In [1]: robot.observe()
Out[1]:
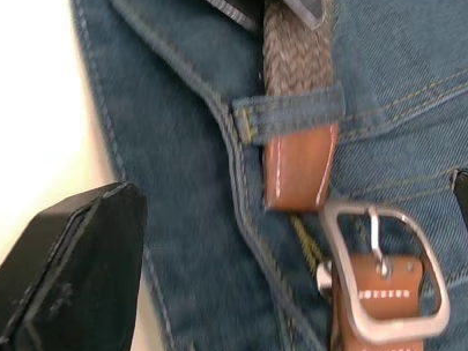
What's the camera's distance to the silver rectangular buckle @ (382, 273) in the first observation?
Approximately 12.7 cm.

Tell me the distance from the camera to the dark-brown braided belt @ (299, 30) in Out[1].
Approximately 14.7 cm.

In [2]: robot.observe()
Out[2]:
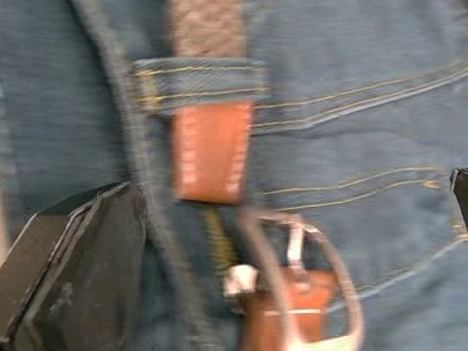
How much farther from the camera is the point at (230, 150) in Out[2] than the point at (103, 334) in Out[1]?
5.3 cm.

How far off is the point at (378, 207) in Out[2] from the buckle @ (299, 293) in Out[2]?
Approximately 8.0 cm.

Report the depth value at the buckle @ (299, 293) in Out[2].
Approximately 11.8 cm.

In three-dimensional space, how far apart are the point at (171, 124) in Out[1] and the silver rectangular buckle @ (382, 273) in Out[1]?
Approximately 8.2 cm.

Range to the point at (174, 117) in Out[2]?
Approximately 12.0 cm.

